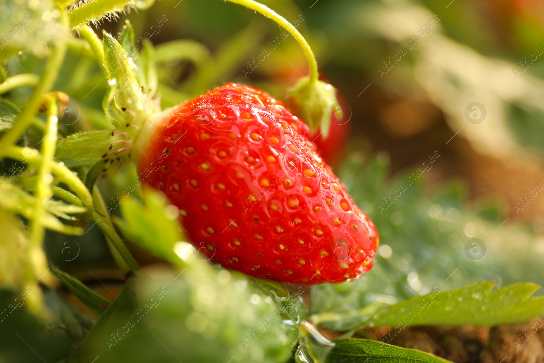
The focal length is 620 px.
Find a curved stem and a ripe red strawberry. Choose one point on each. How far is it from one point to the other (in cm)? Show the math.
Curved stem: pixel (42, 196), depth ~ 8.1 cm
Ripe red strawberry: pixel (256, 187), depth ~ 9.7 cm
Gap across the image ~ 2.8 cm
Depth gap = 9.7 - 8.1 = 1.6 cm
Distance = sqrt(gap across the image**2 + depth gap**2) = sqrt(2.8**2 + 1.6**2) = 3.2 cm
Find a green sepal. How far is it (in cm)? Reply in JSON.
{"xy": [122, 76], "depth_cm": 9.9}
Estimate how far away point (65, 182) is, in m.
0.089
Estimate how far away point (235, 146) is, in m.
0.098
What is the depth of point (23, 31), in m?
0.083
